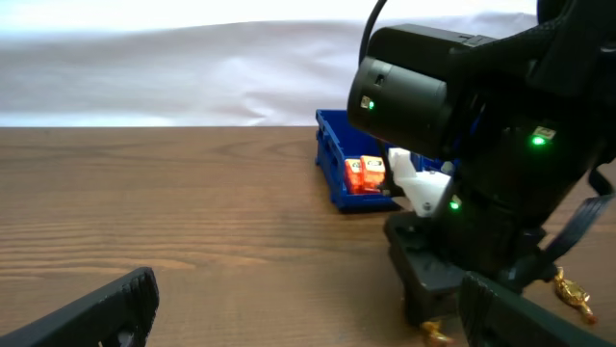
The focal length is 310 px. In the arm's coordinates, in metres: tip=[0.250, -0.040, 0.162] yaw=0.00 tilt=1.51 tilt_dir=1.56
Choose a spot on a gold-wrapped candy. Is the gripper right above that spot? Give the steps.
Gold-wrapped candy: at (435, 332)
Spot straight below the gripper: below the image
Error right in the image ≈ 0.117 m
Error up in the image ≈ 0.099 m
Image right, in the arm's axes = (cos(yaw), sin(yaw)) = (cos(0.00), sin(0.00)) = (1.000, 0.000)
Image up, in the arm's axes = (-sin(yaw), cos(yaw)) = (0.000, 1.000)
Move = error right · image right + error up · image up = 0.117 · (1.000, 0.000) + 0.099 · (0.000, 1.000) = (0.117, 0.099) m
Goal = tip + move = (0.250, -0.040) + (0.117, 0.099) = (0.367, 0.059) m
Distance to move = √(0.117² + 0.099²) = 0.153 m
Lined up (within 0.02 m)? 0.153 ≥ 0.02, so no
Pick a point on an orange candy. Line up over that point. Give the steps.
Orange candy: at (366, 173)
Spot straight below the gripper: below the image
Error right in the image ≈ 0.073 m
Error up in the image ≈ 0.282 m
Image right, in the arm's axes = (cos(yaw), sin(yaw)) = (cos(0.00), sin(0.00)) = (1.000, 0.000)
Image up, in the arm's axes = (-sin(yaw), cos(yaw)) = (0.000, 1.000)
Move = error right · image right + error up · image up = 0.073 · (1.000, 0.000) + 0.282 · (0.000, 1.000) = (0.073, 0.282) m
Goal = tip + move = (0.250, -0.040) + (0.073, 0.282) = (0.323, 0.242) m
Distance to move = √(0.073² + 0.282²) = 0.291 m
Lined up already (within 0.02 m)? 0.291 ≥ 0.02, so no
